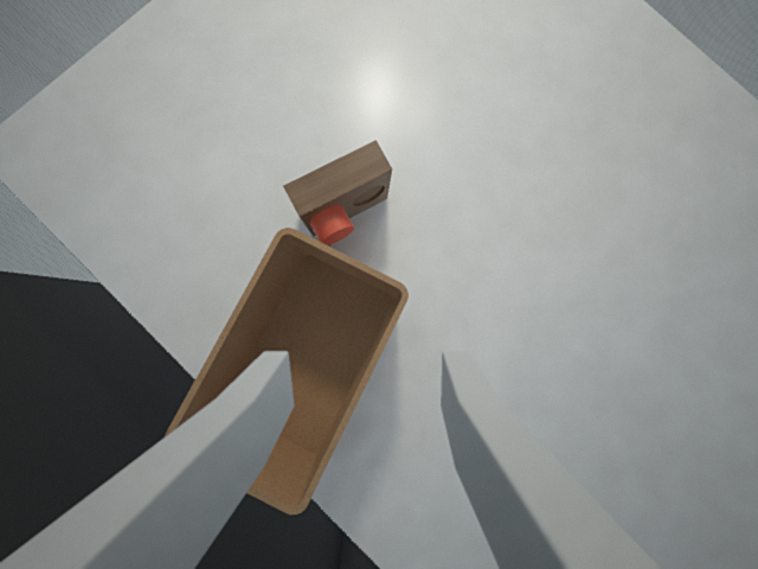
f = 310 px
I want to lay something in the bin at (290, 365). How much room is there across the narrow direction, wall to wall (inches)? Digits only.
5.3
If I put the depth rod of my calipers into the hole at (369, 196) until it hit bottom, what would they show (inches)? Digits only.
0.2
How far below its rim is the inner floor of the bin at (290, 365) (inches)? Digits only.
4.4
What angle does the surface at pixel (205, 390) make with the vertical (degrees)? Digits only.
0
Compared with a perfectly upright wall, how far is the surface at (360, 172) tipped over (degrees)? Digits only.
90
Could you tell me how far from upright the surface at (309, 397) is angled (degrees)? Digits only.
90
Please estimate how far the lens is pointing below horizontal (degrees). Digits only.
84
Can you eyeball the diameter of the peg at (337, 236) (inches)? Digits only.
1.8
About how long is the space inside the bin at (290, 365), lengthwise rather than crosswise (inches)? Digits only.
8.9
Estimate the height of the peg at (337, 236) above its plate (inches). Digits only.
1.1
